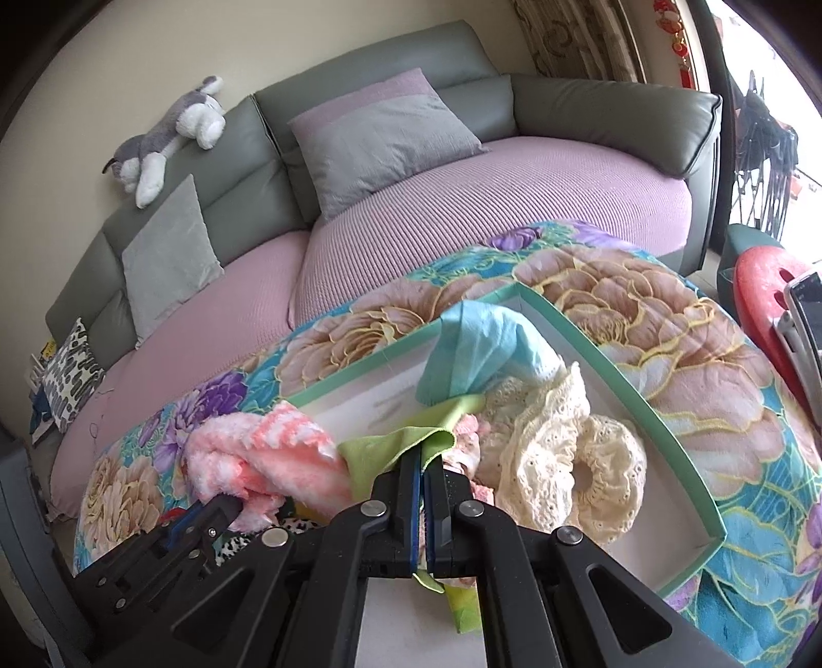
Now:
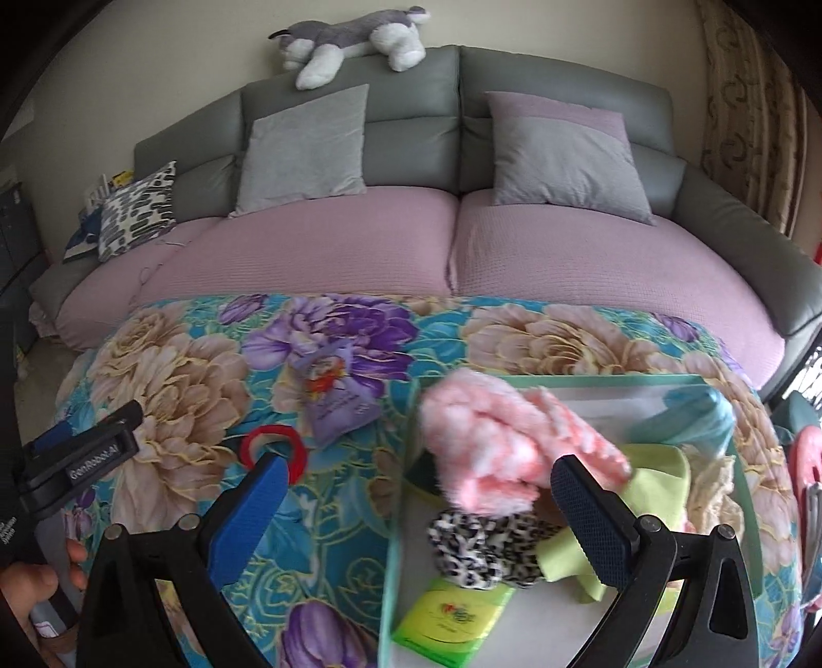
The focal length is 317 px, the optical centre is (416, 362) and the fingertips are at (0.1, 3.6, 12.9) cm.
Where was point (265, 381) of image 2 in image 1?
[168, 479]
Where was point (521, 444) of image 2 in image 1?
[224, 464]
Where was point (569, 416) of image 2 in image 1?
[270, 421]
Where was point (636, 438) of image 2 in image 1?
[424, 401]
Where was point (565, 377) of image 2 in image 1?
[347, 370]
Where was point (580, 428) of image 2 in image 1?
[269, 429]
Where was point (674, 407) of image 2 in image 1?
[434, 349]
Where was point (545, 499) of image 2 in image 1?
[291, 504]
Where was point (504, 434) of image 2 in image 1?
[215, 461]
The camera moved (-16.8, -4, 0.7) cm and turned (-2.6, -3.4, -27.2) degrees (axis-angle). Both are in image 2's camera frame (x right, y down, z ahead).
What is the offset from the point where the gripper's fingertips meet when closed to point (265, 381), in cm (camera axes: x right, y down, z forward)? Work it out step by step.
Match in image 1: (168, 479)
Lens distortion: too large to triangulate
Depth ≈ 30.0 cm
Right of the camera ≈ -15.5 cm
Down from the camera ≈ 1.9 cm
Offset = (right, down, depth) - fingertips = (-15.5, 1.9, 30.0) - (0.1, 3.6, 12.9) = (-15.6, -1.7, 17.1) cm
Between the fingers? no
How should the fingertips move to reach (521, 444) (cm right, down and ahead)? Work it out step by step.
Match in image 1: (224, 464)
Lens distortion: too large to triangulate
Depth ≈ 15.4 cm
Right of the camera ≈ 5.4 cm
Down from the camera ≈ 4.2 cm
Offset = (right, down, depth) - fingertips = (5.4, 4.2, 15.4) - (0.1, 3.6, 12.9) = (5.3, 0.6, 2.5) cm
Between the fingers? no
